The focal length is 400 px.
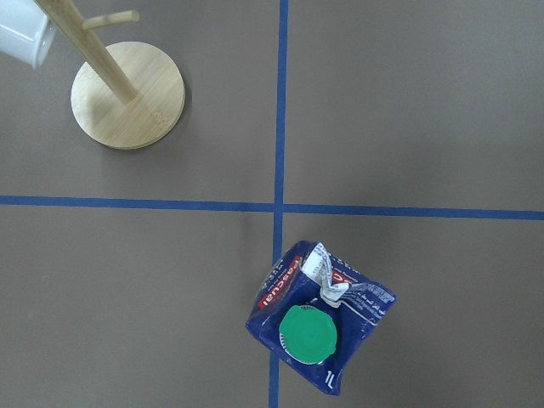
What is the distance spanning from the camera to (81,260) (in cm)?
42.5

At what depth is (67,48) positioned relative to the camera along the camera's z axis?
1.513 ft

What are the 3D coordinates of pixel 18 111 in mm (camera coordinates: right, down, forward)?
(-290, -108, 449)

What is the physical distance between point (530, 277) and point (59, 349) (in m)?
0.505

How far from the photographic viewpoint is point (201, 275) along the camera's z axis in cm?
42.3

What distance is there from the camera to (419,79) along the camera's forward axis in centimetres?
45.7

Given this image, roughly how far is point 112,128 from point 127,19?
6.62 inches

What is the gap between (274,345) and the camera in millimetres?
233

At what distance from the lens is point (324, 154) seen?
443 millimetres

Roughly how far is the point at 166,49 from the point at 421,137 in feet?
1.018

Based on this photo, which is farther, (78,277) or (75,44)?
(78,277)

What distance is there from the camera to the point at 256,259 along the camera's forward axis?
42.5 centimetres

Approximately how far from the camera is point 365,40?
0.464 metres

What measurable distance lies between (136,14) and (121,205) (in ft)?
0.699

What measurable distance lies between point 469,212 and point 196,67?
348 millimetres

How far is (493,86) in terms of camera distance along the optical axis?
456 millimetres

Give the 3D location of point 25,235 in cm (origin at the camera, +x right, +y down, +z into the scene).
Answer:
(-26.9, 3.2, 42.9)

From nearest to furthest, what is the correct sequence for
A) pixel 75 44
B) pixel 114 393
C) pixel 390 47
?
pixel 75 44, pixel 114 393, pixel 390 47

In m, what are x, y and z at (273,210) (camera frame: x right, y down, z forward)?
(0.001, 0.004, 0.433)

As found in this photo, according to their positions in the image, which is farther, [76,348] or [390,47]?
[390,47]

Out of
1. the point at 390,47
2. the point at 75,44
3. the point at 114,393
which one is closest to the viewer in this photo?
the point at 75,44

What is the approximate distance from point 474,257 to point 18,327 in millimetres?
491
